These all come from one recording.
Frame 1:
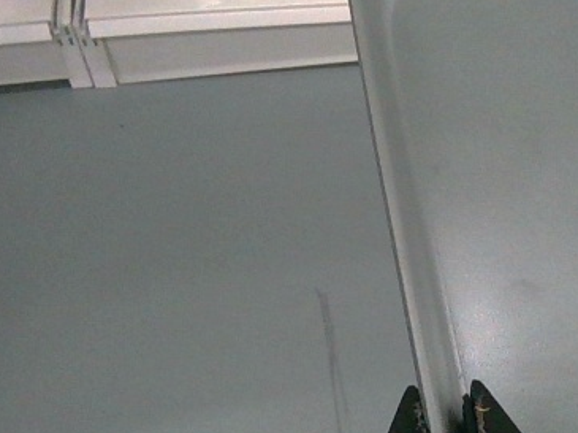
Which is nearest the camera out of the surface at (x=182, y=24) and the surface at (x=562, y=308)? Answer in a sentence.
In this photo, of the surface at (x=182, y=24) and the surface at (x=562, y=308), the one closer to the camera is the surface at (x=562, y=308).

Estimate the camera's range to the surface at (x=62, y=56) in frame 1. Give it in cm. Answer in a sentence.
The camera's distance to the surface at (x=62, y=56) in frame 1 comes out to 127.4 centimeters.

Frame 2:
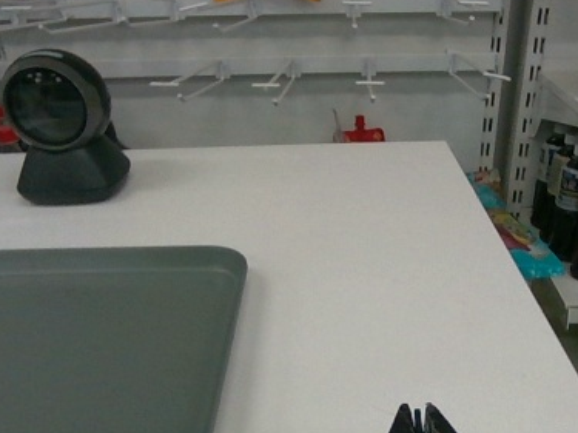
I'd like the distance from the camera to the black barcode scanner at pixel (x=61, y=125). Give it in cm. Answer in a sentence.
The distance from the camera to the black barcode scanner at pixel (x=61, y=125) is 61.4 centimeters.

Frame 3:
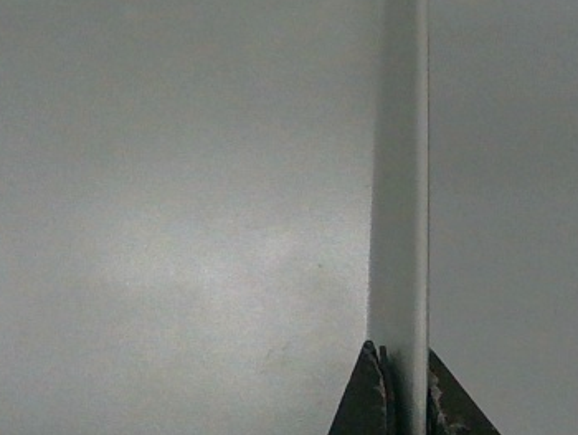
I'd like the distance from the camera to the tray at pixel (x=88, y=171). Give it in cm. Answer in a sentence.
The scene depth at the tray at pixel (x=88, y=171) is 12.2 centimeters.

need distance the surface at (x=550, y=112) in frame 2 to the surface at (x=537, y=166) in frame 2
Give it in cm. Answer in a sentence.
As the crow flies, the surface at (x=550, y=112) in frame 2 to the surface at (x=537, y=166) in frame 2 is 16.4 centimeters.

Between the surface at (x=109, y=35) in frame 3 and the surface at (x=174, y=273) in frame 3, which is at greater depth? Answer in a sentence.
Between the surface at (x=109, y=35) in frame 3 and the surface at (x=174, y=273) in frame 3, the one lying at greater depth is the surface at (x=109, y=35) in frame 3.

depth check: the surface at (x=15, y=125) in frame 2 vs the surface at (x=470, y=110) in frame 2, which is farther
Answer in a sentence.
In terms of distance to the camera, between the surface at (x=15, y=125) in frame 2 and the surface at (x=470, y=110) in frame 2 the larger belongs to the surface at (x=470, y=110) in frame 2.

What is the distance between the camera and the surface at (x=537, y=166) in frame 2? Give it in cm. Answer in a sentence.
The camera's distance to the surface at (x=537, y=166) in frame 2 comes out to 119.1 centimeters.

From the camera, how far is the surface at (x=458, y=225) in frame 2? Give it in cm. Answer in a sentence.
The z-distance from the camera to the surface at (x=458, y=225) in frame 2 is 54.5 centimeters.

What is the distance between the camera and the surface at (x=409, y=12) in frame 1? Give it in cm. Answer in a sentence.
Looking through the camera, the surface at (x=409, y=12) in frame 1 is about 13.7 centimeters away.

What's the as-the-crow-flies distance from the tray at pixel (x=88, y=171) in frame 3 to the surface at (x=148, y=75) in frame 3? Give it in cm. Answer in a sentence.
As the crow flies, the tray at pixel (x=88, y=171) in frame 3 to the surface at (x=148, y=75) in frame 3 is 2.2 centimeters.

